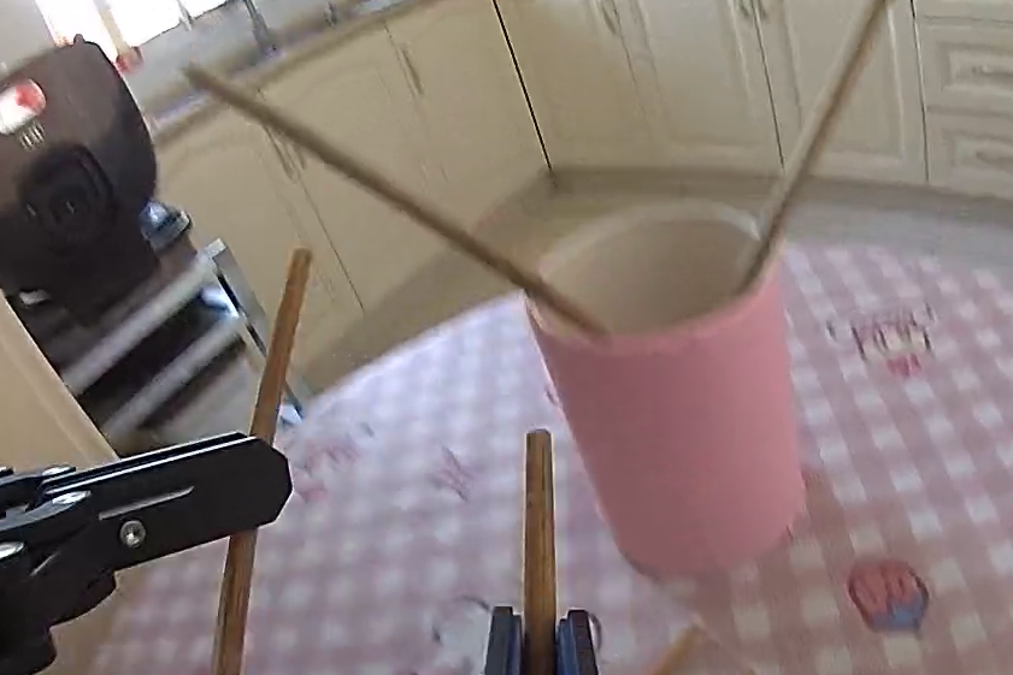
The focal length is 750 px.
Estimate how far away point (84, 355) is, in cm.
78.5
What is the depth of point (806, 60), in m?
1.550
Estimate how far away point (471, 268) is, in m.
2.064
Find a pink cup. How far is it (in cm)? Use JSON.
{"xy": [679, 409], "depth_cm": 21.2}
